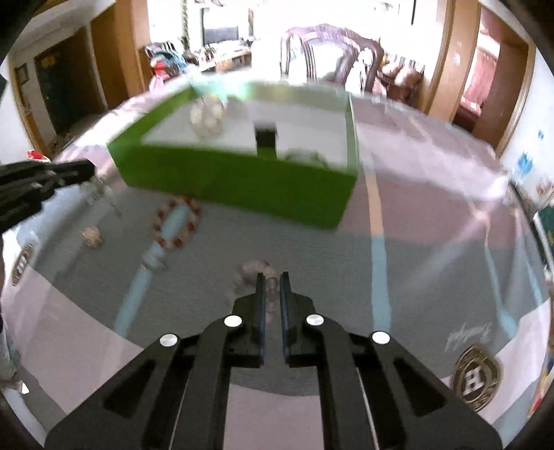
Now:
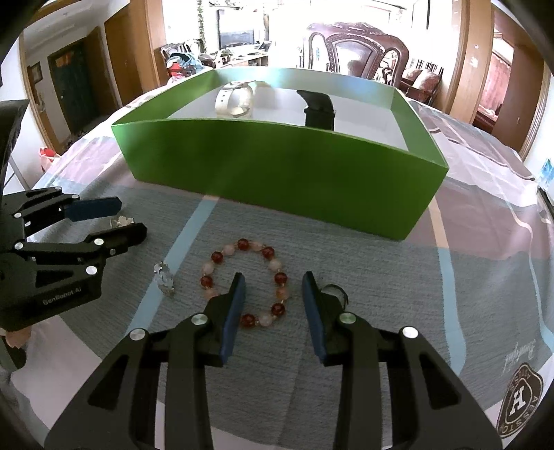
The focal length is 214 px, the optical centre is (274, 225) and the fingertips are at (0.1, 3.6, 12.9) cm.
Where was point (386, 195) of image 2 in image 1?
[312, 197]
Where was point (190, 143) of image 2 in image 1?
[167, 162]
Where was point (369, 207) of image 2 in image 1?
[301, 205]
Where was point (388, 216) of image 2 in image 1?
[317, 211]
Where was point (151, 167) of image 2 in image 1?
[138, 177]
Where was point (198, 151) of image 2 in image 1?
[174, 168]
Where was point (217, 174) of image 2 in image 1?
[190, 184]
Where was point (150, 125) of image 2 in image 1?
[136, 148]
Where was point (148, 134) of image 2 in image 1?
[134, 155]
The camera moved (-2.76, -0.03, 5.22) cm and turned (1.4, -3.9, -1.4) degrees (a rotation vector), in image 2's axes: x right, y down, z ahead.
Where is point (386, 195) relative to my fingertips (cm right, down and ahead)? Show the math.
Same point in image 1: (312, 197)
Lens distortion: too large to triangulate
Depth by eye ≈ 12.1 cm
Right of the camera ≈ 7.1 cm
Down from the camera ≈ -1.9 cm
Offset = (right, down, depth) − fingertips = (7.1, -1.9, 12.1) − (0.1, 3.6, 12.9) = (7.0, -5.5, -0.8) cm
Between the fingers? no
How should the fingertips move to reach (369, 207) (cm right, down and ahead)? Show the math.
Same point in image 1: (301, 205)
Lens distortion: too large to triangulate
Depth by eye ≈ 13.4 cm
Right of the camera ≈ 6.4 cm
Down from the camera ≈ -1.2 cm
Offset = (right, down, depth) − fingertips = (6.4, -1.2, 13.4) − (0.1, 3.6, 12.9) = (6.3, -4.8, 0.5) cm
Between the fingers? no
